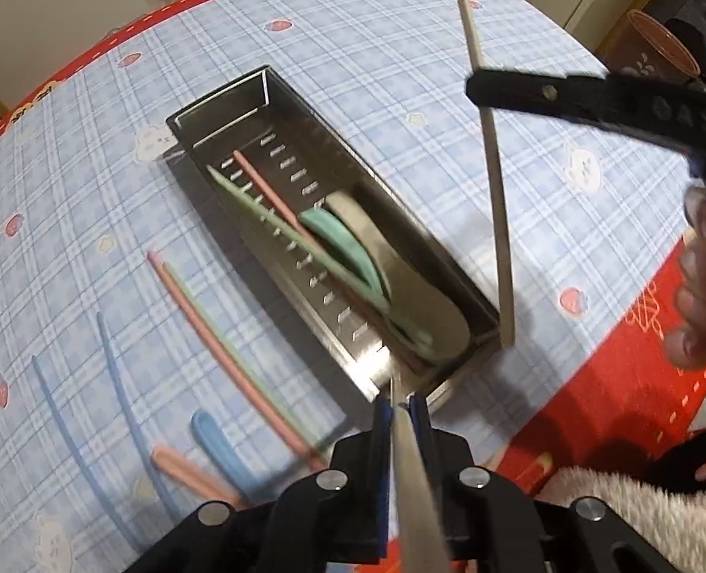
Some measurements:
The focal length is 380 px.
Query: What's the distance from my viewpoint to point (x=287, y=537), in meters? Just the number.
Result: 0.059
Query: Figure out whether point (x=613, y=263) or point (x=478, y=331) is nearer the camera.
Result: point (x=478, y=331)
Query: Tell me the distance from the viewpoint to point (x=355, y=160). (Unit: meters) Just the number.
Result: 0.250
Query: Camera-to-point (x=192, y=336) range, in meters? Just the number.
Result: 0.246
